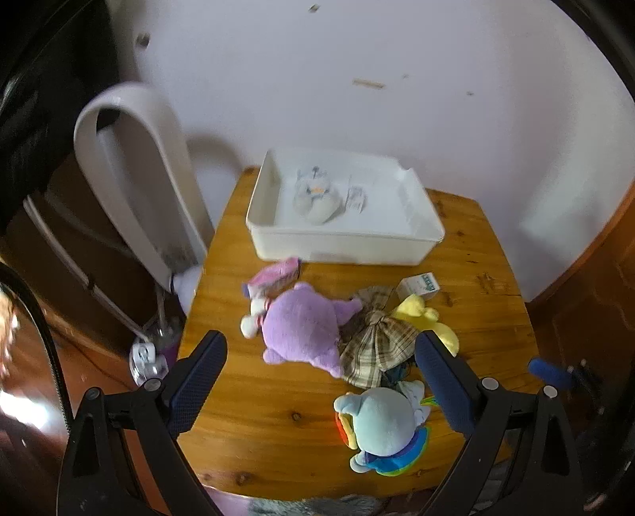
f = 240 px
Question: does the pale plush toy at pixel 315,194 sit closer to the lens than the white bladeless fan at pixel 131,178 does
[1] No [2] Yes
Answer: 2

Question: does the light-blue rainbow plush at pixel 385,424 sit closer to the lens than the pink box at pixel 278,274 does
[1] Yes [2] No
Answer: 1

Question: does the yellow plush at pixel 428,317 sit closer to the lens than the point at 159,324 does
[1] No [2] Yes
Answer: 2

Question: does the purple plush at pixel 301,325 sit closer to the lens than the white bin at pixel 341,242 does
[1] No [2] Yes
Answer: 2

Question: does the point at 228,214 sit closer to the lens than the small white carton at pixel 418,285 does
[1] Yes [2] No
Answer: 2

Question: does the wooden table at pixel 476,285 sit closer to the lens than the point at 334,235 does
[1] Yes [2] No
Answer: 2

